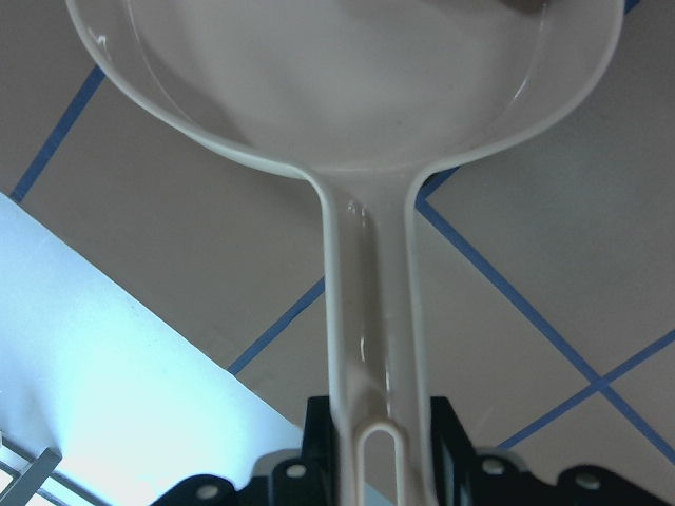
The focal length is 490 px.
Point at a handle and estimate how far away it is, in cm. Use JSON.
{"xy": [375, 347], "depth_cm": 14.7}
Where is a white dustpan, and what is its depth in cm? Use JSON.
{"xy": [360, 97], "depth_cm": 23.9}
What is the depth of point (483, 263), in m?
0.390
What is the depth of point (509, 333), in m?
0.417
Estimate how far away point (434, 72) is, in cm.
23.9
